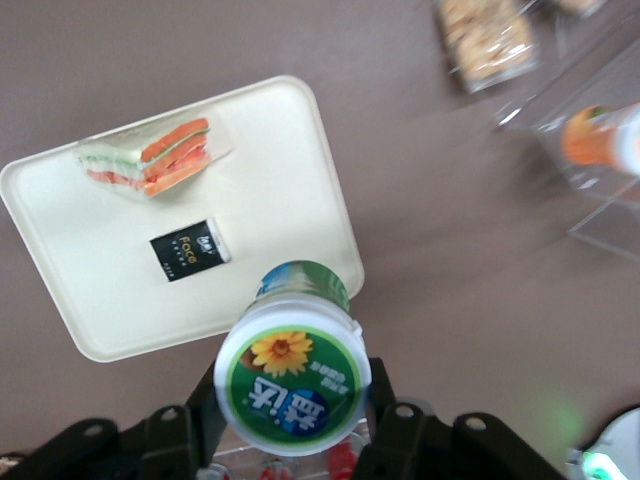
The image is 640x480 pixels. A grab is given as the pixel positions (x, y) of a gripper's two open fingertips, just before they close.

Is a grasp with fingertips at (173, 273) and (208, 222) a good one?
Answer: No

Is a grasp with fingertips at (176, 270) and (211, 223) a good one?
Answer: No

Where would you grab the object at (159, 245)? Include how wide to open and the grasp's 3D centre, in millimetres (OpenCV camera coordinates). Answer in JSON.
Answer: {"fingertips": [[180, 217], [206, 275]], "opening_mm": 76, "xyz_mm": [-157, 8, 460]}

